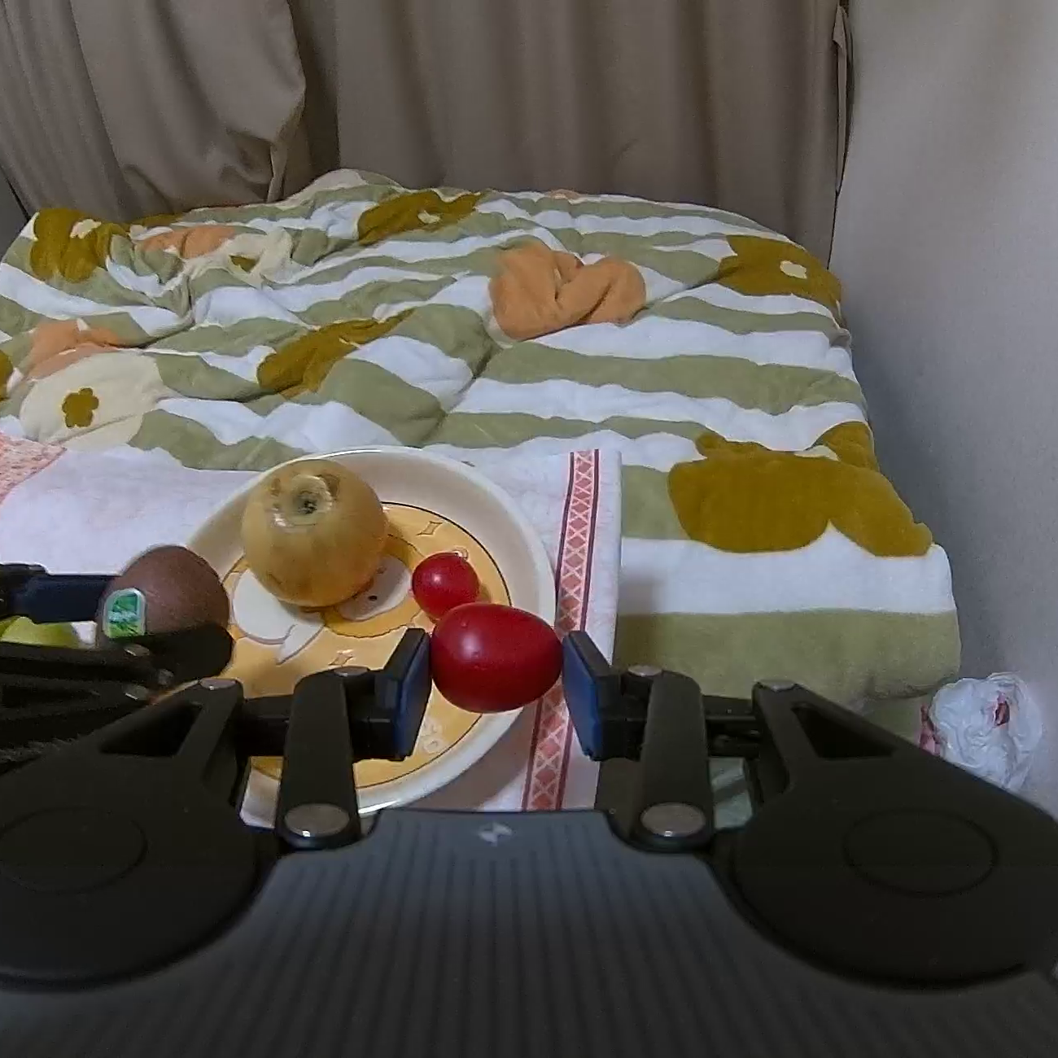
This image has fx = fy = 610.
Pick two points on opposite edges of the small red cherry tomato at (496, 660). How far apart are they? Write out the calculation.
Real size ~ 2.6 cm
Edge pixels: (496, 605), (496, 711)
Size in the image = 711 - 605 = 106 px
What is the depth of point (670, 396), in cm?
66.5
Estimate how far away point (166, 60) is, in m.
0.942
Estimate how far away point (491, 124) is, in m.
1.142
